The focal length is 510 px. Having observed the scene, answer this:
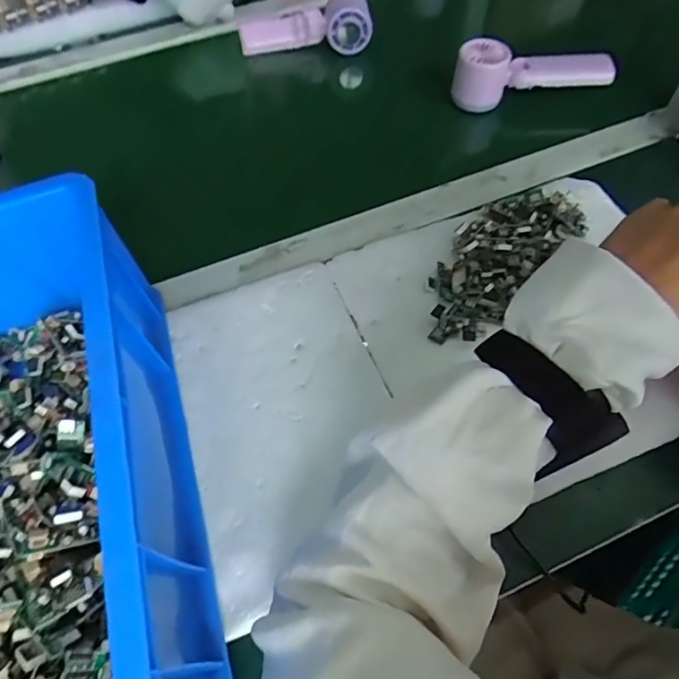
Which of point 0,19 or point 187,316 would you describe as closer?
point 187,316

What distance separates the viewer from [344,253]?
0.461 meters

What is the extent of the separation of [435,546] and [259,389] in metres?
0.190

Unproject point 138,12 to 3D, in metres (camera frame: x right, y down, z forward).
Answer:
(-0.263, -0.428, 0.667)

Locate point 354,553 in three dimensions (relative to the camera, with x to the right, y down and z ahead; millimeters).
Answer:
(7, 102, 244)

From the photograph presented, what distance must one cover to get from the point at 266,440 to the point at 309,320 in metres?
0.104

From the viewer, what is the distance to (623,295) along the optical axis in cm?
24.7

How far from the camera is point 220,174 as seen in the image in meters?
0.906

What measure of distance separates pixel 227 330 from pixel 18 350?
16.4 cm

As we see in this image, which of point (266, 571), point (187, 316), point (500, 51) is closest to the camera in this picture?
point (266, 571)

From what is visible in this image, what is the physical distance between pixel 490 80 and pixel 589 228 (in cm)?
22.0

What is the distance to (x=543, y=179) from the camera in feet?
1.678

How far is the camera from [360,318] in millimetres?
423

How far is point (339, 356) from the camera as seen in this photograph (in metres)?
0.404

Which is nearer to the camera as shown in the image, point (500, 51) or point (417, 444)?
point (417, 444)

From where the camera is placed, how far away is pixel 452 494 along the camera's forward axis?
0.238 m

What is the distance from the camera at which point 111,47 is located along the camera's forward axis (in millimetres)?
675

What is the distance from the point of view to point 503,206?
468mm

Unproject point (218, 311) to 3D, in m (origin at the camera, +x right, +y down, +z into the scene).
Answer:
(-0.102, -0.024, 0.429)

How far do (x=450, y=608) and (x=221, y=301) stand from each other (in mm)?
293

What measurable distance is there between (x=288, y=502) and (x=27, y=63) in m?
0.676

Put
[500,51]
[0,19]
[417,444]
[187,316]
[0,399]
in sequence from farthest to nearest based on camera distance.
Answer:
[0,19] > [500,51] > [187,316] > [0,399] > [417,444]
